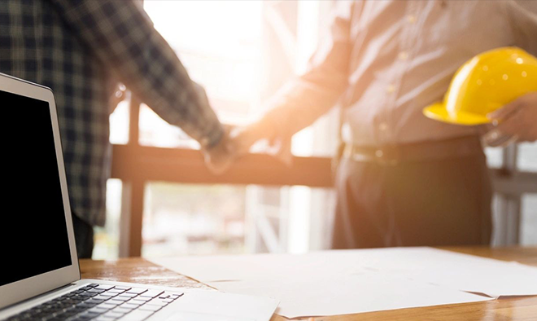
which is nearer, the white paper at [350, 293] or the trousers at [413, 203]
The white paper
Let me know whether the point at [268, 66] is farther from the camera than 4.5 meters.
No
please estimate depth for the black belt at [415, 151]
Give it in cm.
182.7 centimeters
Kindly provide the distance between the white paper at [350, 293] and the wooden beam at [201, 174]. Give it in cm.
94.8 centimeters
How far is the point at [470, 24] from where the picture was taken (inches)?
69.2 inches
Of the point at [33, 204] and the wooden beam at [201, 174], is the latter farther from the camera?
Yes
